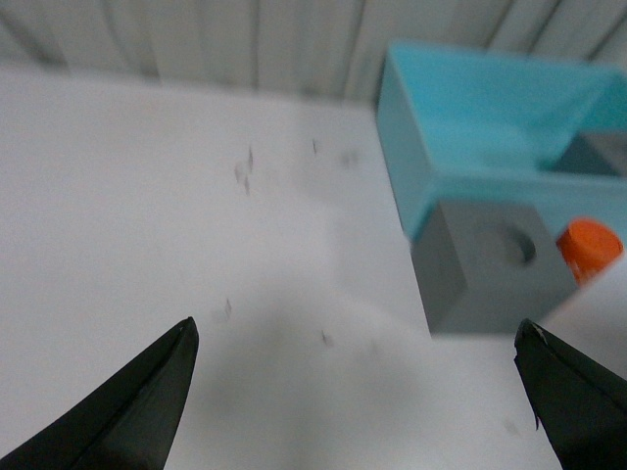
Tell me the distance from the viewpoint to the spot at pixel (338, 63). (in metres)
0.506 m.
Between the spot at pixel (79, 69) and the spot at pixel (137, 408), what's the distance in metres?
0.593 m.
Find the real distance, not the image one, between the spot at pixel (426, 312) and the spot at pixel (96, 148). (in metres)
0.405 m.
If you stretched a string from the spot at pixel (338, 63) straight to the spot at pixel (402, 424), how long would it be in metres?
0.428 m.
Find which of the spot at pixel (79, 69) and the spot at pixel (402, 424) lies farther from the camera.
The spot at pixel (79, 69).
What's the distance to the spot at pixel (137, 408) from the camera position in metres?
0.072 m.
